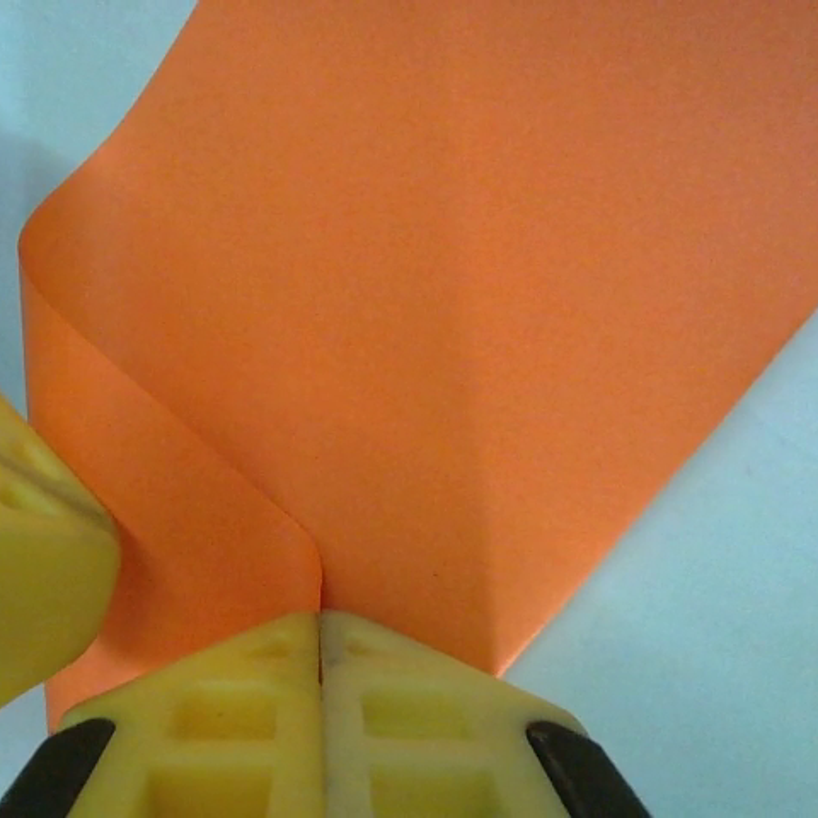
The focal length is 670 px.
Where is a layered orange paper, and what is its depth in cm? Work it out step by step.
Position in the image: (408, 282)
Edge pixels: (28, 358), (769, 358)
Size in the image = 769 − 28 = 741 px
Real size ≈ 11.0 cm
Depth = focal length × real size ÷ size in the image = 670 × 11.0 ÷ 741 = 9.9 cm
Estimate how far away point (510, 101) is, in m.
0.089
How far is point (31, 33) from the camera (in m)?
0.122
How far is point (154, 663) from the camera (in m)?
0.104
